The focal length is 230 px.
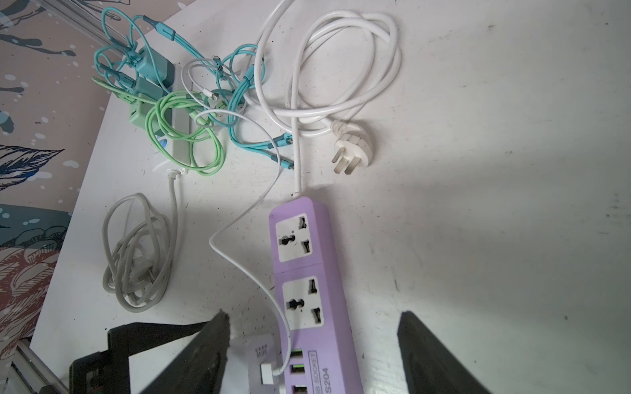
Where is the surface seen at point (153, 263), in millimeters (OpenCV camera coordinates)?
(-225, 87, 314)

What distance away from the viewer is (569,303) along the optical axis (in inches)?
5.29

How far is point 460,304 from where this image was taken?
6.23 inches

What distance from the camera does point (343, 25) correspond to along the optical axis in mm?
253

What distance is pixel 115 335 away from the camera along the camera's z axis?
0.166 m

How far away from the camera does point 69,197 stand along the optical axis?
57.1 cm

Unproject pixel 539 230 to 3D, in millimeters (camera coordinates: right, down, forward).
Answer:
(146, 21, 147)

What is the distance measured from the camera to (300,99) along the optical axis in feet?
0.875

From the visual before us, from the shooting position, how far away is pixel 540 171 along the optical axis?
0.153 m

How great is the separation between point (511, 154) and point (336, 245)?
14.9 centimetres

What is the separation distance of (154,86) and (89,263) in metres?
0.348

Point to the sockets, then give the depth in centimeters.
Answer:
[293,236], 20.2 centimeters

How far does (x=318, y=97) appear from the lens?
0.259 metres

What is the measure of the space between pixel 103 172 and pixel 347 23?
0.580 metres

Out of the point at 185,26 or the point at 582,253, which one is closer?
the point at 582,253

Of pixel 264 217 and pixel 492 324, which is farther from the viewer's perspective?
pixel 264 217

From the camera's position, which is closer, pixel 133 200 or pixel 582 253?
pixel 582 253

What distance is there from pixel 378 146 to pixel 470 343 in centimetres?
15.4
